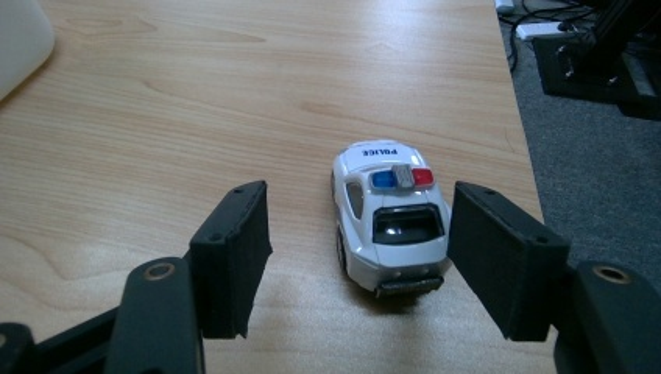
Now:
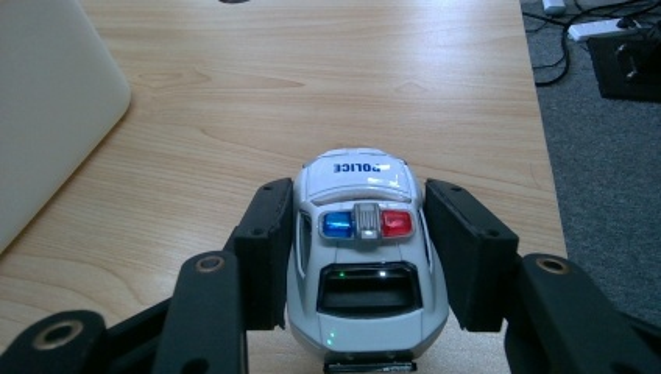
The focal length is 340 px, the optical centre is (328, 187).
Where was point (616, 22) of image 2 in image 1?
[557, 25]
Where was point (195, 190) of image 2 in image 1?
[136, 149]
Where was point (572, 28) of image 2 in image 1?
[520, 28]
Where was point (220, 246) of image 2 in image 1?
[166, 211]
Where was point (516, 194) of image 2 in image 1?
[492, 157]
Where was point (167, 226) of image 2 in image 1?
[100, 189]
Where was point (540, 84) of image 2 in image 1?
hidden
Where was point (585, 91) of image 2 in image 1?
[530, 87]
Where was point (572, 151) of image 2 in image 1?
hidden
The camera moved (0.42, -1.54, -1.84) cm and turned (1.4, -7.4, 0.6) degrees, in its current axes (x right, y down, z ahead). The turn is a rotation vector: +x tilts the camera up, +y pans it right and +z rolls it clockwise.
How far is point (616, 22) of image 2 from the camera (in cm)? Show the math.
In image 1: (557, 25)
Lens distortion: small
Without the rotation = (557, 25) rotated by (-1.4, 7.4, -0.6) degrees = (622, 16)
Disparity in x = 622 − 616 = 6 px, too small to triangulate
Depth by eye ≈ 122.5 cm
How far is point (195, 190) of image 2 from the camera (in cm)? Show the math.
In image 1: (136, 149)
Lens distortion: small
Without the rotation = (136, 149) rotated by (-1.4, 7.4, -0.6) degrees = (190, 161)
Disparity in y = 161 − 190 = -29 px
Pixels from centre = 161 − 187 = -26 px
Depth = (focal length × move down − pixels from centre × move ahead) / disparity = (340 × (-1.54) − (-26) × (-1.84)) / (-29) = (-523.6 − 47.84) / (-29) = -571.44 / (-29) = 19.7 cm
